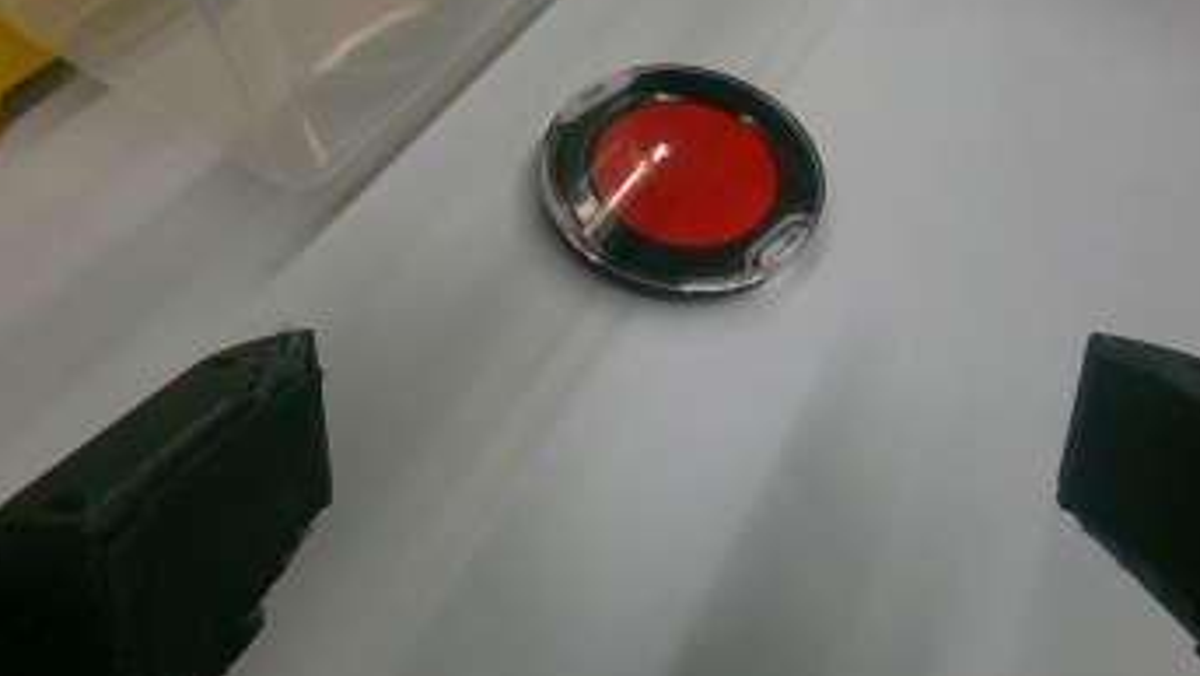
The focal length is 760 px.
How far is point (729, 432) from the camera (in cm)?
14.7
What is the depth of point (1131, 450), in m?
0.08
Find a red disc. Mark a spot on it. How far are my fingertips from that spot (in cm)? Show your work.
Where the fingertips would meet: pixel (691, 359), depth: about 11.4 cm
Red disc: pixel (680, 162), depth: about 17.0 cm
Forward = object depth - fingertip depth = 17.0 - 11.4 = 5.6 cm
Right of the fingertips: about 0.2 cm
Down from the fingertips: about -4.0 cm
Distance = sqrt(forward^2 + right^2 + down^2) = sqrt(5.6^2 + 0.2^2 + (-4.0)^2) = 6.9 cm
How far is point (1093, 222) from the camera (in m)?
0.18
